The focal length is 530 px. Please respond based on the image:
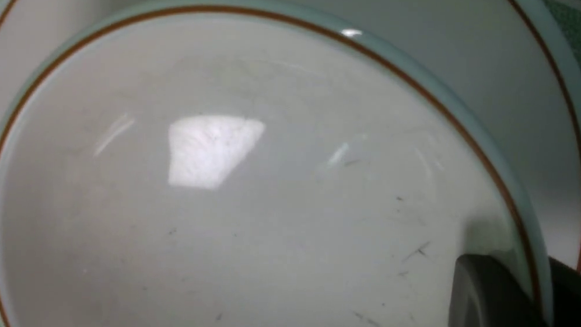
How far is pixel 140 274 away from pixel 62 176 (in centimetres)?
3.0

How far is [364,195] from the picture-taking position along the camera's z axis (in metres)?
0.12

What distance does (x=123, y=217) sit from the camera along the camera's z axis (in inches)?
5.10

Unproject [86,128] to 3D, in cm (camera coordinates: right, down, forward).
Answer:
(-4.6, -0.8, 11.9)

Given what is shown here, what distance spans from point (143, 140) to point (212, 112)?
0.061 feet

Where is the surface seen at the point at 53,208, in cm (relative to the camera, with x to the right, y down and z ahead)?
(-5.6, 1.1, 12.7)

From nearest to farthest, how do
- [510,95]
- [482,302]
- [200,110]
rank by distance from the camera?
[482,302] < [200,110] < [510,95]

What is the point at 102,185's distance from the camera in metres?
0.13

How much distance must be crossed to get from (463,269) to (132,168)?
0.255 ft

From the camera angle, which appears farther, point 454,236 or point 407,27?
point 407,27

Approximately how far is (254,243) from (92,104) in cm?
4.8

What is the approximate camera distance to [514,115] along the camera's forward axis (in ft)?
0.45

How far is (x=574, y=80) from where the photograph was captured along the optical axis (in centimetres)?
13.3

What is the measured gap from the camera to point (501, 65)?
13.5 centimetres

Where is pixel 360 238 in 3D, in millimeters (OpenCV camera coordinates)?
(16, 17, 119)

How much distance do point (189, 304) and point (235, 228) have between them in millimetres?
24

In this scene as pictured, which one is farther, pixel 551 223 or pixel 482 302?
pixel 551 223

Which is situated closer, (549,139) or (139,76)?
(139,76)

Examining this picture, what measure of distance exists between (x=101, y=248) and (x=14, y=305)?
0.02m

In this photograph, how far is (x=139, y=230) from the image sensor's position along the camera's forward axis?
0.13m

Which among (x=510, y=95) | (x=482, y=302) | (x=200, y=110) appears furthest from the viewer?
(x=510, y=95)

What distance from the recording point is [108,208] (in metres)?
0.13

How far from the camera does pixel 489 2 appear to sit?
13.4 centimetres
